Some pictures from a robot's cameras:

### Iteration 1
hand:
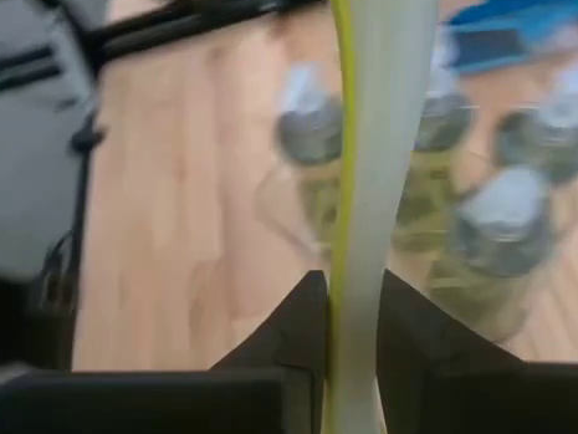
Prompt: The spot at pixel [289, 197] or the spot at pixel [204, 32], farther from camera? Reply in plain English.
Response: The spot at pixel [204, 32], I'd say.


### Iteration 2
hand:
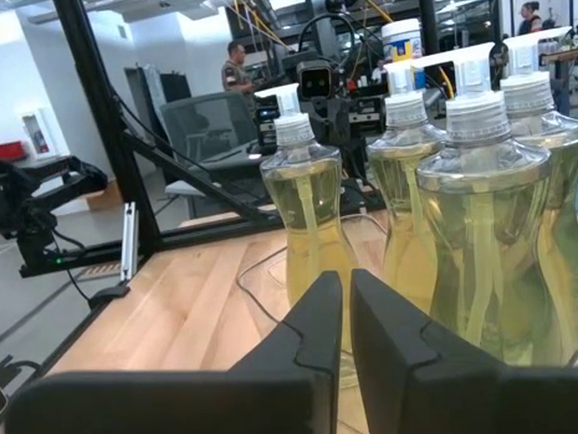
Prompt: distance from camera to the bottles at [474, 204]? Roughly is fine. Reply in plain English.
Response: 177mm or so.

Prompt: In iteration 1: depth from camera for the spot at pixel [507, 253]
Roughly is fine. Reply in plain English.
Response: Looks like 218mm.

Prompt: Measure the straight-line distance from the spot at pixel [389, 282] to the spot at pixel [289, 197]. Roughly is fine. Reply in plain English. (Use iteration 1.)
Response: The distance is about 421mm.

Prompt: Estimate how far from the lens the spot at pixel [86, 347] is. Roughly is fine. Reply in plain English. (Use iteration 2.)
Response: That's 515mm.

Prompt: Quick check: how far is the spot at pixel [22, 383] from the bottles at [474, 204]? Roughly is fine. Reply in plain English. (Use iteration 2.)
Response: Around 502mm.

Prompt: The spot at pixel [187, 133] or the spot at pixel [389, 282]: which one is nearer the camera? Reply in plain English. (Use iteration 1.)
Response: It's the spot at pixel [389, 282].

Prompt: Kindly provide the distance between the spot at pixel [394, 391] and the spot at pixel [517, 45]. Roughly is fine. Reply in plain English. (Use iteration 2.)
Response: ~232mm

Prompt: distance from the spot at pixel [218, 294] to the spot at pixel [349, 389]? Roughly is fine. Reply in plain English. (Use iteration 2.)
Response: Just about 278mm.

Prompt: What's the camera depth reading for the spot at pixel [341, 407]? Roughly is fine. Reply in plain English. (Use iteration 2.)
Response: Looks like 328mm.

